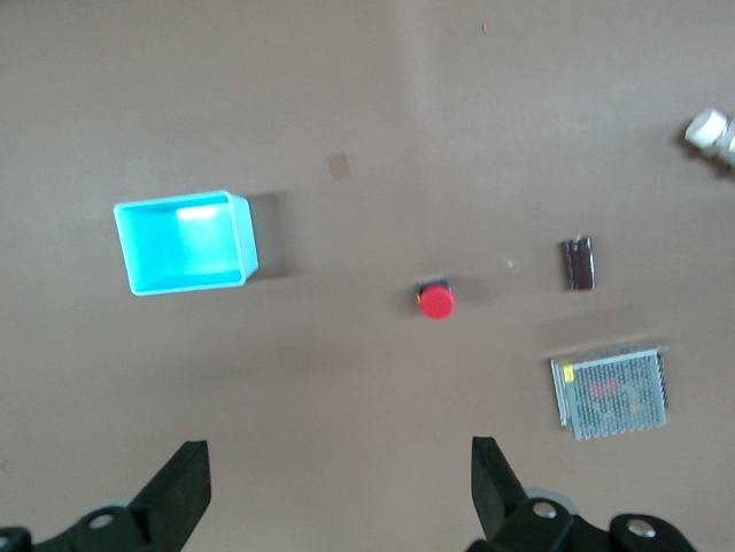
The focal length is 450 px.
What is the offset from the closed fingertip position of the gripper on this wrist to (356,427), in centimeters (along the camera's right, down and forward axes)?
(-1.0, 14.0, 45.1)

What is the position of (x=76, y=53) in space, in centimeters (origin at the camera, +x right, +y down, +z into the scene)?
(-37.0, -28.5, 55.4)

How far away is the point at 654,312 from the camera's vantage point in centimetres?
55.0

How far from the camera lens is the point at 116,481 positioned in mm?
668

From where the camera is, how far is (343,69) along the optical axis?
530 mm

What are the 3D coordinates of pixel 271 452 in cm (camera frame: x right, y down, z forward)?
(-14.2, 24.5, 63.5)

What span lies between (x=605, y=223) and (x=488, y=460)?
19.31 inches

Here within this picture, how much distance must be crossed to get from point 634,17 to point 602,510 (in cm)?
61.7

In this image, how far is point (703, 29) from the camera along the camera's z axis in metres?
0.49

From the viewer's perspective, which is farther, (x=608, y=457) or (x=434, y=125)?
(x=608, y=457)

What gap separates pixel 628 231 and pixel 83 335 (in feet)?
2.42

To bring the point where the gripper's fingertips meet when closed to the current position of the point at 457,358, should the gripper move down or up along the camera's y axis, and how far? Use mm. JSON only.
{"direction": "down", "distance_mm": 39}

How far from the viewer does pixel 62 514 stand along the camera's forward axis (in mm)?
688

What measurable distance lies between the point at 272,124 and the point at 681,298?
548mm

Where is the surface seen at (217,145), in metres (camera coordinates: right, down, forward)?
(-0.194, -0.171, 0.560)

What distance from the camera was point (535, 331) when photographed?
569 millimetres

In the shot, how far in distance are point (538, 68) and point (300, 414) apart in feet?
1.75

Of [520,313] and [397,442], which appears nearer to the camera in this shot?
[520,313]

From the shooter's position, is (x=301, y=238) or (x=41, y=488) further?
(x=41, y=488)

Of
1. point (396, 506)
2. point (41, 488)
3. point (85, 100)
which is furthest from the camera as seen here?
point (41, 488)

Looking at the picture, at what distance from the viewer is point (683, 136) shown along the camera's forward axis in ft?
1.67

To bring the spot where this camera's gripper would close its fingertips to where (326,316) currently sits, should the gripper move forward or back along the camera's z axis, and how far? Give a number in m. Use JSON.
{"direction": "forward", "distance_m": 0.426}

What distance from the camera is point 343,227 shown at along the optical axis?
56.6cm

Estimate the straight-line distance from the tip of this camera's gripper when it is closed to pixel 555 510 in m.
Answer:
0.08

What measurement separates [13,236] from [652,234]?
837 mm

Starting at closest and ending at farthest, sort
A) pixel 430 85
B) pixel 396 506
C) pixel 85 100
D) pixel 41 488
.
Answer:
pixel 430 85, pixel 85 100, pixel 396 506, pixel 41 488

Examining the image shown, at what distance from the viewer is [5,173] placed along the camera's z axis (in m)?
0.59
